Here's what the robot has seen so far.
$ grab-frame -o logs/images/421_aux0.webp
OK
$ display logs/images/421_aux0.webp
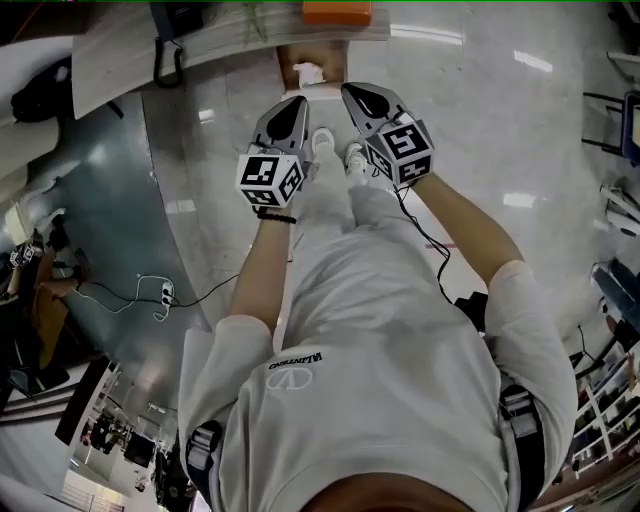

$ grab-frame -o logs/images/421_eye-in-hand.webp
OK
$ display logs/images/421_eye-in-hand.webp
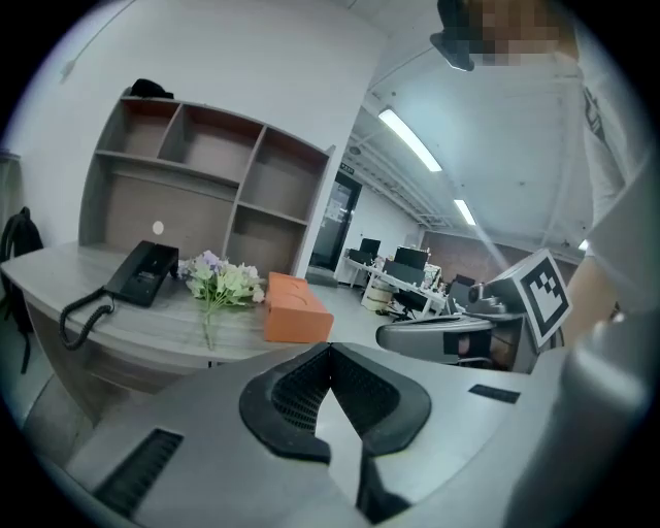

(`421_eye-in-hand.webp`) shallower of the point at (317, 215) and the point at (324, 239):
The point at (317, 215).
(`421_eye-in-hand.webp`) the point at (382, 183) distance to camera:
3.42m.
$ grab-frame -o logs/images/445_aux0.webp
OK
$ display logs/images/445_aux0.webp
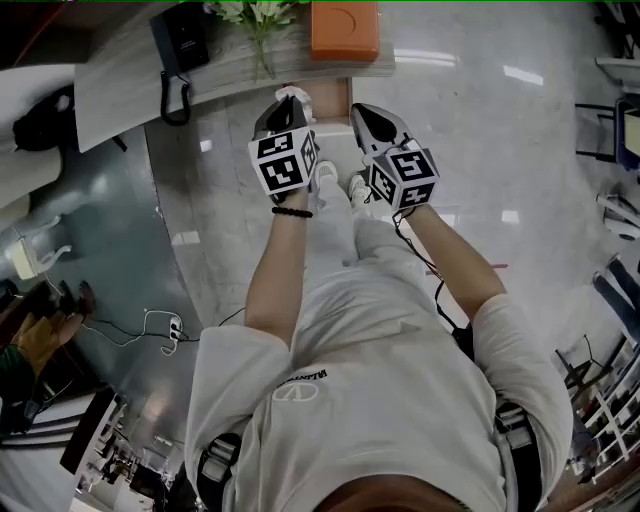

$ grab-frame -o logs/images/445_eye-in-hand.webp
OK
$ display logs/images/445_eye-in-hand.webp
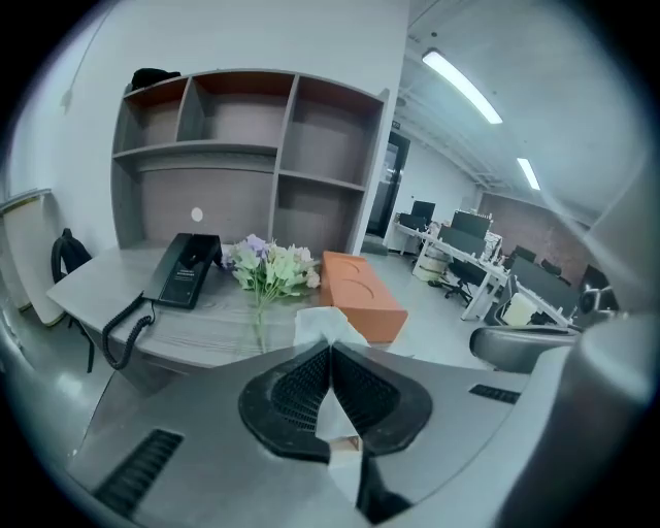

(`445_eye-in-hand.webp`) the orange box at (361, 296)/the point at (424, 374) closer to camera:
The point at (424, 374).
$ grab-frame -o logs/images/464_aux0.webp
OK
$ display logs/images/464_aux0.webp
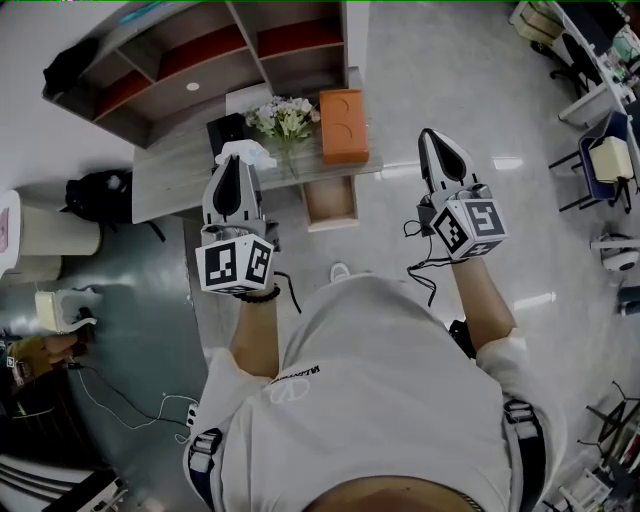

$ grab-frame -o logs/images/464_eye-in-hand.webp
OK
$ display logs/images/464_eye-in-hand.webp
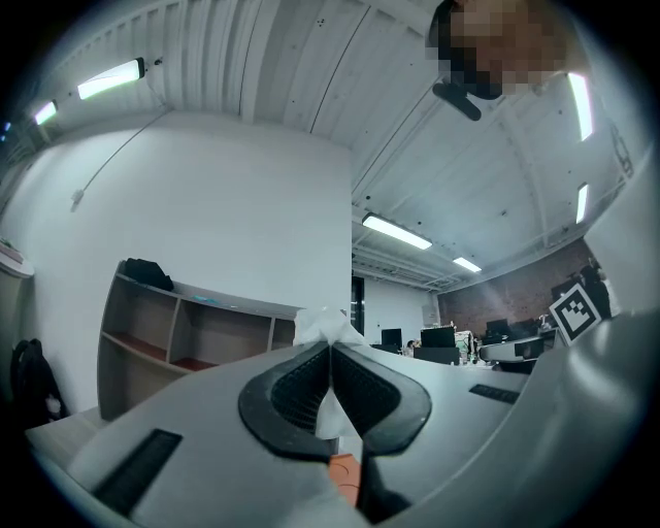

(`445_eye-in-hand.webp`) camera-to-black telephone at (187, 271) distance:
0.26m.
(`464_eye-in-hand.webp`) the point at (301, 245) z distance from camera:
0.73m.
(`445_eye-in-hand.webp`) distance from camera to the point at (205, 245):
0.31m.
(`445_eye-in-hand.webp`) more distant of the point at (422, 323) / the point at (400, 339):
The point at (422, 323).
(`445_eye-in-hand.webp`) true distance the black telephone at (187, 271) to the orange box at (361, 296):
0.36m.
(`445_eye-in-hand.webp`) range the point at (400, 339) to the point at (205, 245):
0.49m.
